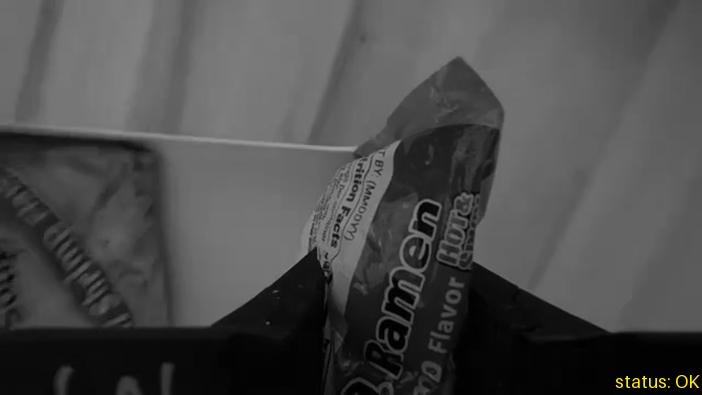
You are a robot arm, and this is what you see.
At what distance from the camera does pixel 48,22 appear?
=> ~0.175 meters.
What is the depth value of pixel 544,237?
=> ~0.183 meters.
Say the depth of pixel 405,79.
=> ~0.174 meters.
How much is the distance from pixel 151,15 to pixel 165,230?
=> ~0.107 meters.
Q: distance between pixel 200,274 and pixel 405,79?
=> ~0.147 meters.
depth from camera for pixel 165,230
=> ~0.185 meters.
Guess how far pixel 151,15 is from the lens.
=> ~0.173 meters.
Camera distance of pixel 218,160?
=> ~0.178 meters.
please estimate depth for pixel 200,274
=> ~0.189 meters.
